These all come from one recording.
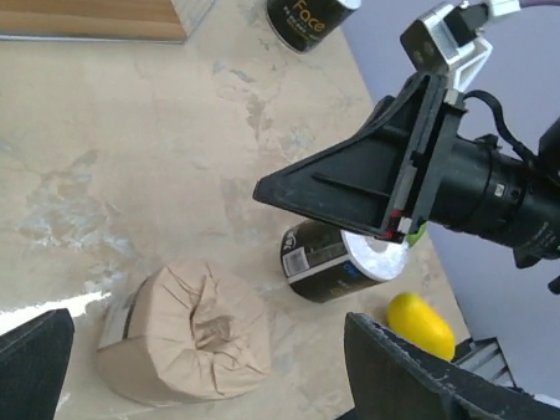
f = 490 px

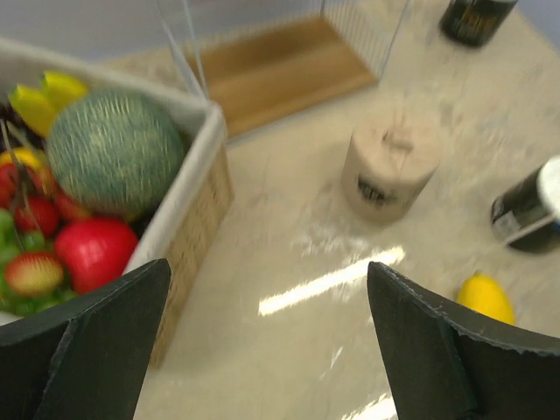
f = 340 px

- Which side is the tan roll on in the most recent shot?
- right
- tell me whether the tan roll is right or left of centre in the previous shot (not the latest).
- left
